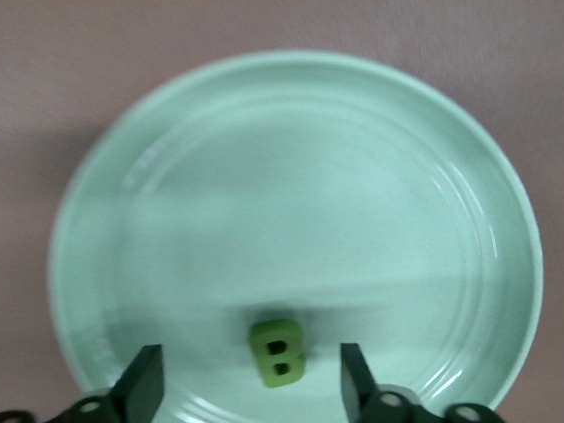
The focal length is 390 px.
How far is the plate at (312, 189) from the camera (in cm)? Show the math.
True span: about 19.1 cm
Edge pixels: (51, 253), (540, 253)
Span in the image = 540 - 51 = 489 px
Distance from the camera = focal length * true span / span in the image = 390 * 19.1 / 489 = 15.2 cm
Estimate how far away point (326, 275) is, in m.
0.176
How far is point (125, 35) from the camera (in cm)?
15.5
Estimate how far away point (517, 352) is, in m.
0.158
